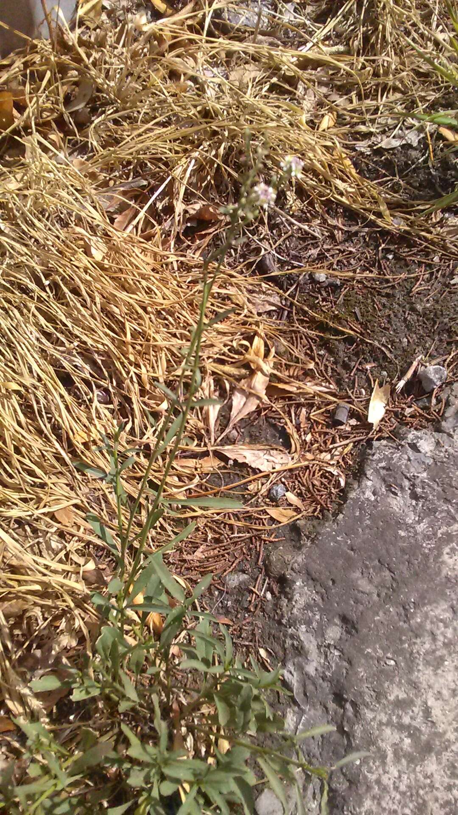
> Distance between the dead leaf fragment at (258, 456) and the narrow green leaf at (168, 580) please
1. 36.6 cm
2. 10.4 cm
3. 19.5 cm
4. 68.7 cm
3. 19.5 cm
> Distance between the spot at pixel (51, 579) and the spot at pixel (409, 675) please
1. 13.0 cm
2. 23.1 cm
2. 23.1 cm
> Distance between the spot at pixel (6, 103) and the spot at pixel (442, 222) please
1. 80.6 cm
2. 55.5 cm
3. 26.3 cm
4. 38.2 cm
4. 38.2 cm
> which one closer to camera, the dead leaf fragment at (258, 456) or the narrow green leaf at (168, 580)?
1. the dead leaf fragment
2. the narrow green leaf
2. the narrow green leaf
> I'd like to know which is nearer the camera: the spot at pixel (442, 222) or the spot at pixel (51, 579).
1. the spot at pixel (442, 222)
2. the spot at pixel (51, 579)
2. the spot at pixel (51, 579)
> quick check: the spot at pixel (409, 675) or the spot at pixel (6, 103) closer to cam?
1. the spot at pixel (6, 103)
2. the spot at pixel (409, 675)
2. the spot at pixel (409, 675)
